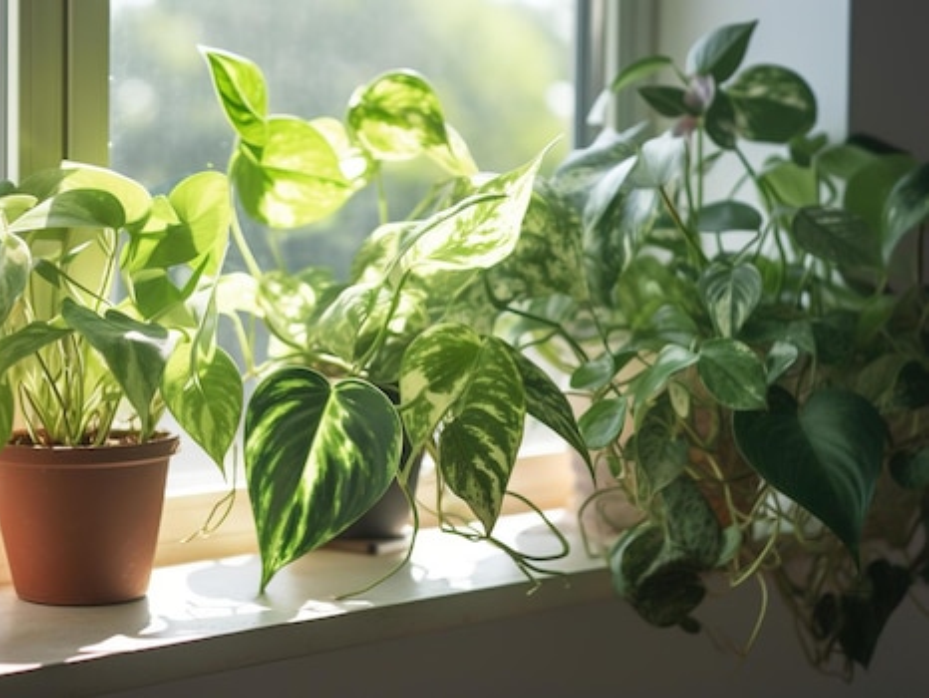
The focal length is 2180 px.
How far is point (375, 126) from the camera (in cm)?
171.5
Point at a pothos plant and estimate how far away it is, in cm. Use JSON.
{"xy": [377, 320], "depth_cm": 160.3}
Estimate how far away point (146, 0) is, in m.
1.717
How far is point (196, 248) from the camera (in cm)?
155.2
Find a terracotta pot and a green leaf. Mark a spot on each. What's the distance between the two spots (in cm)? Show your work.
Terracotta pot: pixel (80, 519), depth: about 152.6 cm
Green leaf: pixel (315, 459), depth: about 142.1 cm
Gap in the image plane: about 17.0 cm
Depth gap = 152.6 - 142.1 = 10.5 cm
Distance = sqrt(gap in the image plane^2 + depth gap^2) = sqrt(17.0^2 + 10.5^2) = 20.0 cm
